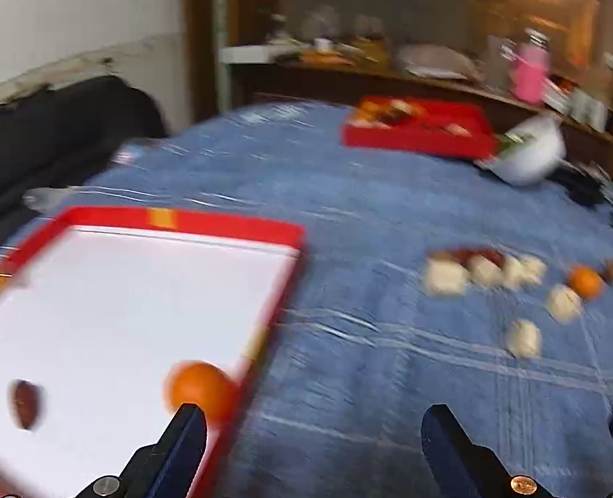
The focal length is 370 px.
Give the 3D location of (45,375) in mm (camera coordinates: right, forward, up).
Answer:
(-172, 188, -74)

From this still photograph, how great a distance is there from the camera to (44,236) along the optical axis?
0.307m

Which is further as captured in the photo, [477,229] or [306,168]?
[306,168]

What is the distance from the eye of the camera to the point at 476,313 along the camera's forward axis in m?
0.252

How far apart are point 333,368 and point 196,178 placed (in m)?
0.328

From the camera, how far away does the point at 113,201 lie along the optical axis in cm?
40.4

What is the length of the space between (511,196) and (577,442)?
35.8cm

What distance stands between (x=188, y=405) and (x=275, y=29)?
1457 mm

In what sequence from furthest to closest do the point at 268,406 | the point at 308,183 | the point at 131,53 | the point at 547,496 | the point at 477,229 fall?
the point at 131,53 → the point at 308,183 → the point at 477,229 → the point at 268,406 → the point at 547,496

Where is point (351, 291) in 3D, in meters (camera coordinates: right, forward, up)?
(0.033, 0.270, -0.031)

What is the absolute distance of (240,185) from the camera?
42.4cm

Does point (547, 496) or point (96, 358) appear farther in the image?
point (96, 358)

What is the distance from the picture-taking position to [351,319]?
24.5 cm

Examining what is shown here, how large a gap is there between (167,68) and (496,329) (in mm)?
1712

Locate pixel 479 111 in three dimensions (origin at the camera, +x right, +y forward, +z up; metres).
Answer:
(0.324, 0.623, 0.276)

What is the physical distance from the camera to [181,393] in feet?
0.517

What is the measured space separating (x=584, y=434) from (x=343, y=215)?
0.285 meters

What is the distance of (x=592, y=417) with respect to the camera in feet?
0.552

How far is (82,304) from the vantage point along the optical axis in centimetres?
24.9

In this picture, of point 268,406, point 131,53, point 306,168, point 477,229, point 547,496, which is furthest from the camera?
point 131,53

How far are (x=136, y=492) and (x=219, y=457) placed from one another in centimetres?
10.5

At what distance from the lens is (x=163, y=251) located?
31.0 centimetres

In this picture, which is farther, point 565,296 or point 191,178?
point 191,178
